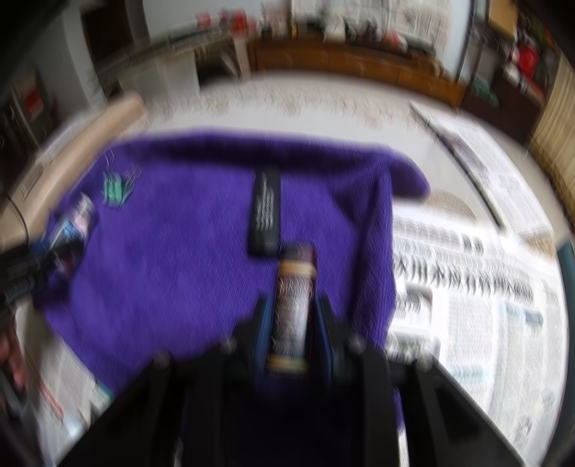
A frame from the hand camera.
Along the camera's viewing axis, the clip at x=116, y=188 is 6.8 in out.
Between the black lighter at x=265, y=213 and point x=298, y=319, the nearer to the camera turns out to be point x=298, y=319.
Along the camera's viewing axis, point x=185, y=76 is 40.0 in out.
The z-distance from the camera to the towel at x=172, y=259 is 5.8 in.
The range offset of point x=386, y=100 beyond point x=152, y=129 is 36.8 in.
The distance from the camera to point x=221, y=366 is 2.5 in.
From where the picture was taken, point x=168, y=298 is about 5.2 in away.
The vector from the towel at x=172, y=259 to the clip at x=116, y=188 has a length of 4.8 in.
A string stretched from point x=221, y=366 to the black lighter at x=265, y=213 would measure 4.2 in.
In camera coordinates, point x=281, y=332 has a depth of 4.4 in.
